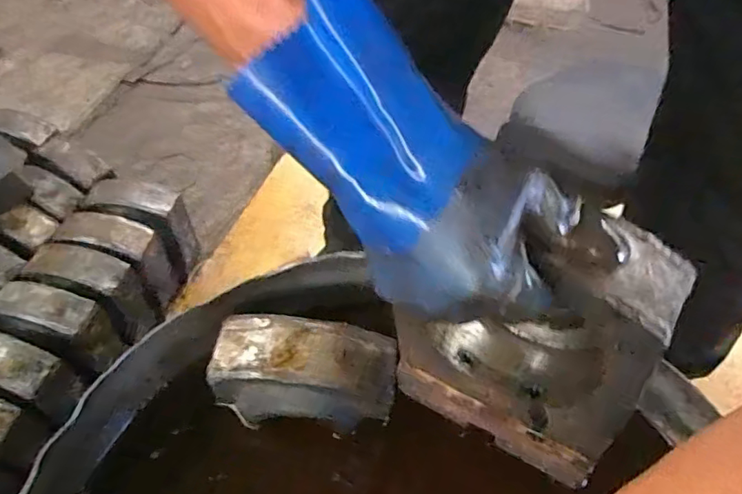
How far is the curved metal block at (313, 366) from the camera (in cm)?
48.3
